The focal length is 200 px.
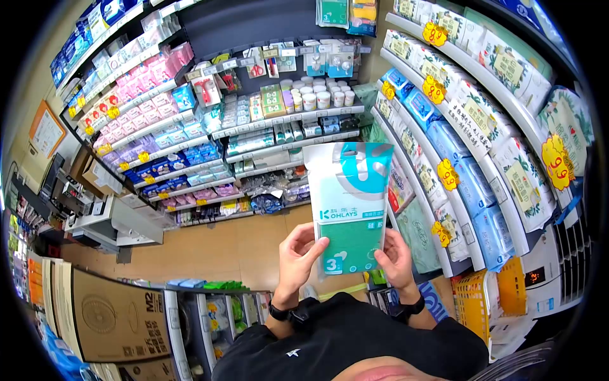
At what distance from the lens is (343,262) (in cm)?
35.8

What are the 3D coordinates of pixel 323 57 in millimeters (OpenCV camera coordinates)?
(119, -695, 863)

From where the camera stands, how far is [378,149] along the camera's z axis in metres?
0.296

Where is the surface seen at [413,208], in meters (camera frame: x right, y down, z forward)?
(0.511, 0.082, 0.781)

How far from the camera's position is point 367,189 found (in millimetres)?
311

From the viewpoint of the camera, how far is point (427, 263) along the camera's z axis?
2.400 ft

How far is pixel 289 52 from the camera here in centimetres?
68.5

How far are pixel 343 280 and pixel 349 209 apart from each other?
1.398 meters

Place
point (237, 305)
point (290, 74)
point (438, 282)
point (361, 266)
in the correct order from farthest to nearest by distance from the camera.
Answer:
point (290, 74)
point (237, 305)
point (438, 282)
point (361, 266)

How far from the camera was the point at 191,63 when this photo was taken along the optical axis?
75.4cm

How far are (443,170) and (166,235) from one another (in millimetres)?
2388

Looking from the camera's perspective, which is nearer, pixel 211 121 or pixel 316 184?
pixel 316 184

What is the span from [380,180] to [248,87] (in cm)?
105.9

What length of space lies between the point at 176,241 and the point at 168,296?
167.8 cm

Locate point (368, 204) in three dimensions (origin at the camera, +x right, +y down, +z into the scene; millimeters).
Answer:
(114, 24, 320)

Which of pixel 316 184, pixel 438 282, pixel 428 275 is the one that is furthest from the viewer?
pixel 428 275

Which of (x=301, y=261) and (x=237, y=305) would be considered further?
(x=237, y=305)

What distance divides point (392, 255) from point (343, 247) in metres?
0.129

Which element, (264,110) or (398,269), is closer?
(398,269)

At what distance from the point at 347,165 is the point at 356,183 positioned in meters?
0.033

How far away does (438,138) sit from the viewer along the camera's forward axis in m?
0.518

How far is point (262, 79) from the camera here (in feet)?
3.331

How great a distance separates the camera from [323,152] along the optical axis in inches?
12.11
